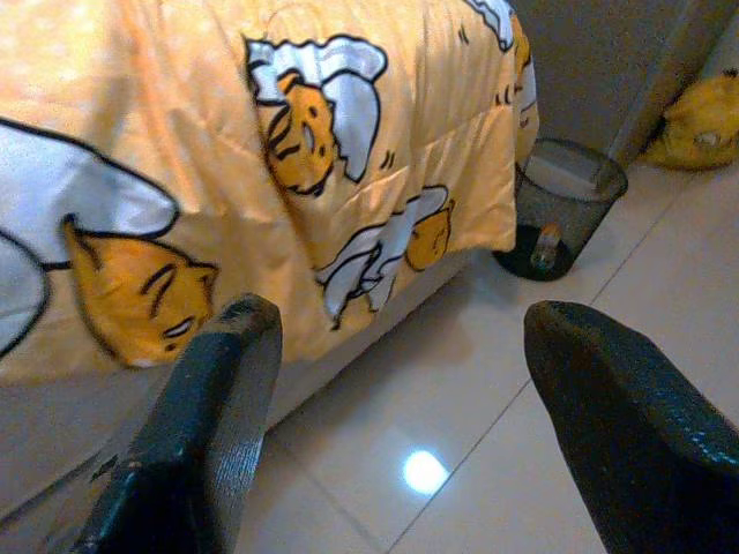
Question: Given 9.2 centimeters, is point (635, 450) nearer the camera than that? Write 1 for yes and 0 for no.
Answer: 1

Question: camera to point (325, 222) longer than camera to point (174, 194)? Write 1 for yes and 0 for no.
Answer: 1

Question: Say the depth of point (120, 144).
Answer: 38 centimeters

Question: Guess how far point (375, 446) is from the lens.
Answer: 84 centimeters

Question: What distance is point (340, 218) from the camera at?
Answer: 55 centimeters

